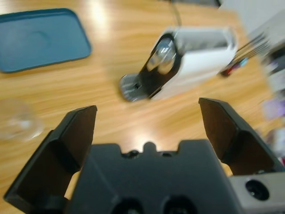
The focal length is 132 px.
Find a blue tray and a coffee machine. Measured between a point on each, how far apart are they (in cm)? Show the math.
Blue tray: pixel (42, 37), depth ~ 35.7 cm
Coffee machine: pixel (196, 60), depth ~ 27.4 cm
Offset in the image plane ~ 40.1 cm
Depth offset = 35.7 - 27.4 = 8.3 cm
Total distance = sqrt(offset in the image plane**2 + depth offset**2) = sqrt(40.1**2 + 8.3**2) = 40.9 cm
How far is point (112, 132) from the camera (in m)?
0.383
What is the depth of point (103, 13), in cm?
45.2
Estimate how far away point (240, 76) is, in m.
0.712
